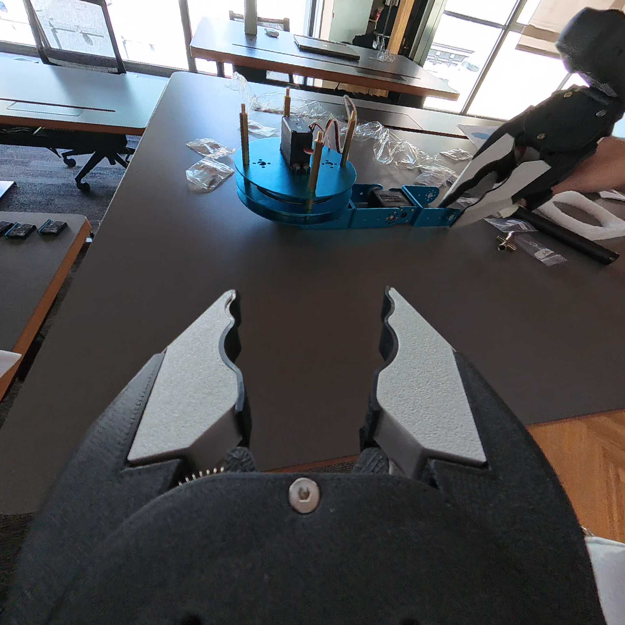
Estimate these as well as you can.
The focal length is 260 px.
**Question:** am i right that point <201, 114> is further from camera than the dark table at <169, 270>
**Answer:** yes

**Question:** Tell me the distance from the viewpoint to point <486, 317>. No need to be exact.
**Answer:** 0.25 m

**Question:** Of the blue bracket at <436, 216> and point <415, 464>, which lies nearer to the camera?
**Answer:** point <415, 464>

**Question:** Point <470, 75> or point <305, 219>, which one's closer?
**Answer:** point <305, 219>

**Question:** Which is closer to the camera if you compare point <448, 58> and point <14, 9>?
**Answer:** point <14, 9>

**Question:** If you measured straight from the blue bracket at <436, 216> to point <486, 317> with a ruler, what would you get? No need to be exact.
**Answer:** 0.14 m

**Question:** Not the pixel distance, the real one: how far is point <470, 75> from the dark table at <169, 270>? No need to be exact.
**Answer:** 4.57 m

